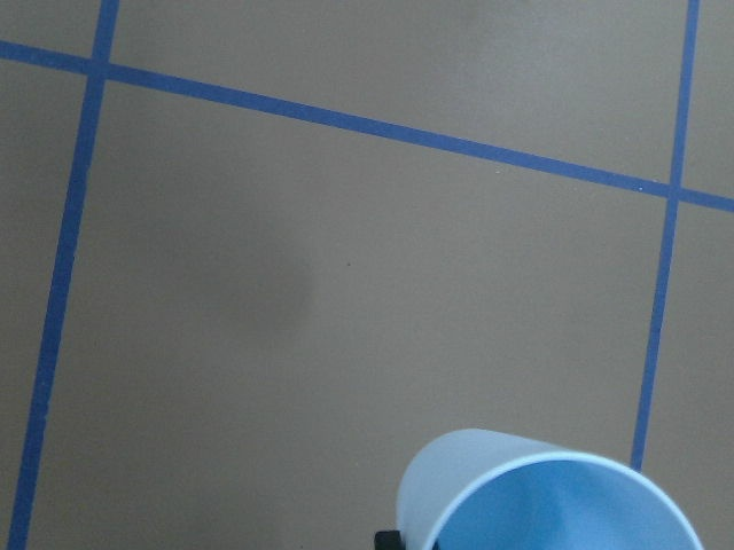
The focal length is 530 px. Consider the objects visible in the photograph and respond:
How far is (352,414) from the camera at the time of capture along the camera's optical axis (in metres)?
0.35

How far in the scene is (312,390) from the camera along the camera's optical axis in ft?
1.12

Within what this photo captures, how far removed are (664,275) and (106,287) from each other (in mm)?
383

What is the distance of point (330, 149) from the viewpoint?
1.125 ft

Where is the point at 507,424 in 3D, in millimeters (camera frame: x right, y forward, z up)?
(97, 370, -102)

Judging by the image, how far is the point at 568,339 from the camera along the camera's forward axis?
37.8 centimetres

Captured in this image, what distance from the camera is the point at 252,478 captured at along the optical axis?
1.096 feet

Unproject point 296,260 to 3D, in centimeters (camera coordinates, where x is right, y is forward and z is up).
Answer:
(-4.5, 33.9, 1.1)

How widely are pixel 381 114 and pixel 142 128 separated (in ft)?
0.49

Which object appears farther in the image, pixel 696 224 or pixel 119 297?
pixel 696 224

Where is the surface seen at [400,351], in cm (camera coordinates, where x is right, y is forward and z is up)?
(2.2, 35.3, -4.9)

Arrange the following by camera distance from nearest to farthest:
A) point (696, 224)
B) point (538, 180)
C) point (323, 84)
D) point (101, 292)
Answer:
point (101, 292)
point (323, 84)
point (538, 180)
point (696, 224)

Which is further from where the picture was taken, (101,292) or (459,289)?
(459,289)

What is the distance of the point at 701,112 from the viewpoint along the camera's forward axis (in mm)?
400

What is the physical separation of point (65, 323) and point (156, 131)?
4.96 inches

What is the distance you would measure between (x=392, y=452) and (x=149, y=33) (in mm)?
303

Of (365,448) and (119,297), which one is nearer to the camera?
(119,297)

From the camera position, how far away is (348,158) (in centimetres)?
34.5

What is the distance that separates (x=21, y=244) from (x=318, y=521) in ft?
0.81

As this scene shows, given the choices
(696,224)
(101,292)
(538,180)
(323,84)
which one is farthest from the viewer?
(696,224)

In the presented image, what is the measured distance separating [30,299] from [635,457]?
0.42 meters

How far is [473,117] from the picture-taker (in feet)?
1.19

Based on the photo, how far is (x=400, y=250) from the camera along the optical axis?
353 millimetres
